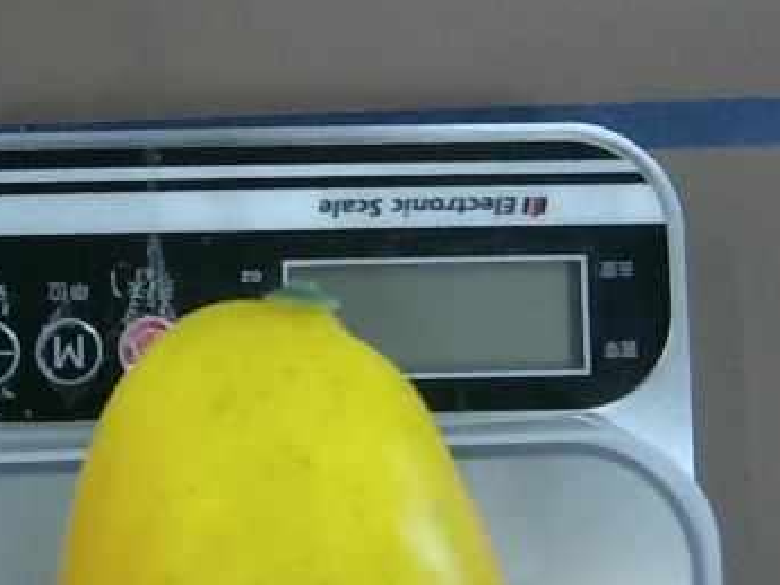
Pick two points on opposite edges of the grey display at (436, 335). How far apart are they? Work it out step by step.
True size ≈ 2.1 cm
Opposite edges: (435, 259), (437, 379)
Apparent size = √((437 − 435)² + (379 − 259)²) = 120 px
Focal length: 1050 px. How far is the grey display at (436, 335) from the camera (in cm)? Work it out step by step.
Distance from the camera = focal length × true size / apparent size = 1050 × 2.1 / 120 = 18.4 cm
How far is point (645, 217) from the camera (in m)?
0.18
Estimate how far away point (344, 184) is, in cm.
18.4
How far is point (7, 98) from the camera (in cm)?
20.6
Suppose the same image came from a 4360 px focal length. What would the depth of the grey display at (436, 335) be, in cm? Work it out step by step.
Distance from the camera = focal length × true size / apparent size = 4360 × 2.1 / 120 = 76.3 cm
